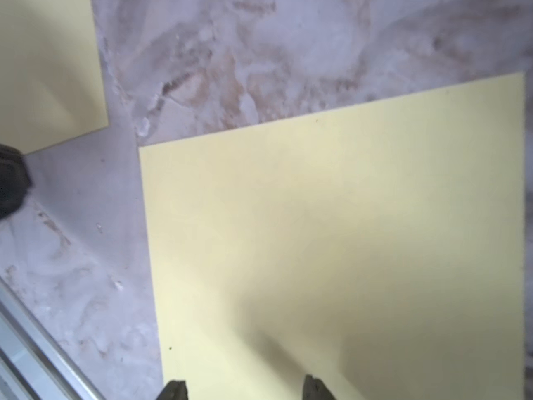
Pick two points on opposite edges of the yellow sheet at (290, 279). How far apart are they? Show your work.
Physical size ≈ 14.3 cm
Edges: (153, 279), (522, 279)
Size in the image = 522 - 153 = 369 px
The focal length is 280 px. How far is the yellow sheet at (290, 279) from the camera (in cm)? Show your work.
Distance from the camera = focal length · physical size / size in the image = 280 · 14.3 / 369 = 10.9 cm
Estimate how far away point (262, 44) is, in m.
0.109
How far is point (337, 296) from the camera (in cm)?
10.8
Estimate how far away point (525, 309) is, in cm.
8.8
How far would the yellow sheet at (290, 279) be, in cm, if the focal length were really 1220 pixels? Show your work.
Distance from the camera = focal length · physical size / size in the image = 1220 · 14.3 / 369 = 47.3 cm
